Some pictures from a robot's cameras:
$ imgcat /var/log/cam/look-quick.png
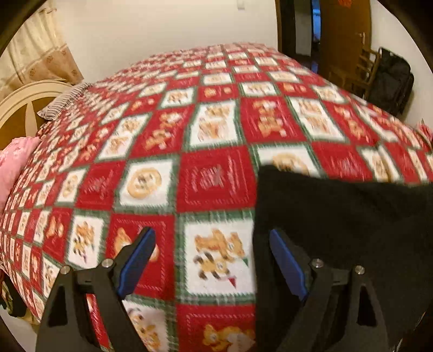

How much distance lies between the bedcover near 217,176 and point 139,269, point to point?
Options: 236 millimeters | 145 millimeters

145 millimeters

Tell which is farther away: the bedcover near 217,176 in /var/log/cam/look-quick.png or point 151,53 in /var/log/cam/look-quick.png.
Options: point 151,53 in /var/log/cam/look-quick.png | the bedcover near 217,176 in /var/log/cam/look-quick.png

point 151,53 in /var/log/cam/look-quick.png

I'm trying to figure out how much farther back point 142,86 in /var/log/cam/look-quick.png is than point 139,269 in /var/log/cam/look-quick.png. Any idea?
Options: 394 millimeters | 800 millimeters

394 millimeters

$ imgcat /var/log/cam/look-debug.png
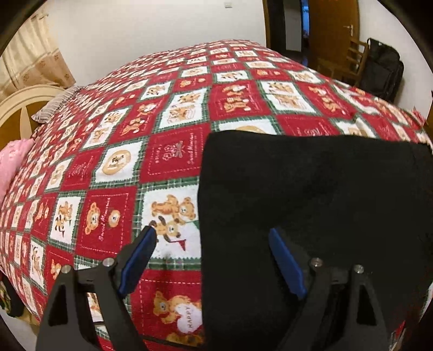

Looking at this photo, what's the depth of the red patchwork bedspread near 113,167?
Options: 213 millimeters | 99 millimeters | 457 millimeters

213 millimeters

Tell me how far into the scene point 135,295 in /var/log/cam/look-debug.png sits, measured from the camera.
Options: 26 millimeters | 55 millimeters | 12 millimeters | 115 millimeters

115 millimeters

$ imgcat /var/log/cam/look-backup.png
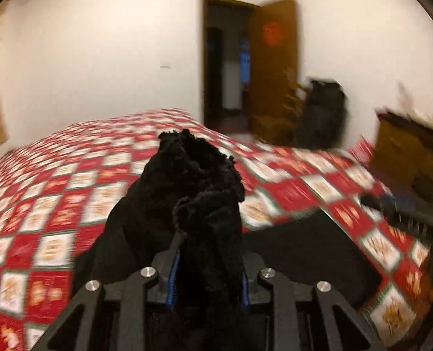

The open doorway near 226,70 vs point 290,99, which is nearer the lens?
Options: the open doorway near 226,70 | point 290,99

point 290,99

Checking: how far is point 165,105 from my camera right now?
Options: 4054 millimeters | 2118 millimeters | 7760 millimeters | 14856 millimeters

2118 millimeters

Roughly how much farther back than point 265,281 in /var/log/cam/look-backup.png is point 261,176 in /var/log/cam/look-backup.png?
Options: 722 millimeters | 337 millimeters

337 millimeters

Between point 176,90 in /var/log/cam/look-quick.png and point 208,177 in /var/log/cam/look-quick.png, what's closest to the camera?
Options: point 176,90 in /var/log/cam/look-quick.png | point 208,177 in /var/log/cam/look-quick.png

point 208,177 in /var/log/cam/look-quick.png

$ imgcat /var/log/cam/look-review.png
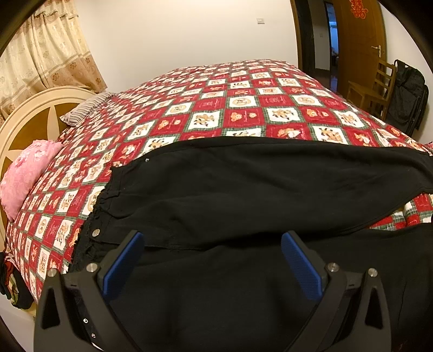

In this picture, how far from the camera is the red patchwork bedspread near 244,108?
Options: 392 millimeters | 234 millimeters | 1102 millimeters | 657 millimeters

392 millimeters

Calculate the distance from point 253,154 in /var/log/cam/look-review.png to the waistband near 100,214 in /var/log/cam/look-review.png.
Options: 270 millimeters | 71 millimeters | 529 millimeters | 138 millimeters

270 millimeters

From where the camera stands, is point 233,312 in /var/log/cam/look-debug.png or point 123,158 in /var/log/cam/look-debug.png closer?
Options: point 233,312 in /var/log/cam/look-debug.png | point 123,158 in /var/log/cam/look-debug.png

point 233,312 in /var/log/cam/look-debug.png

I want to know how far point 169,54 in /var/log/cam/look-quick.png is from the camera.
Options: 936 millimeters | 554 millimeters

936 millimeters

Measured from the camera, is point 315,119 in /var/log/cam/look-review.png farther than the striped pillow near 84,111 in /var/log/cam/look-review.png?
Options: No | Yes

No

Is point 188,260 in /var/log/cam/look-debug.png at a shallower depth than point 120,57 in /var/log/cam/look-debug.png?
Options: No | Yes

Yes

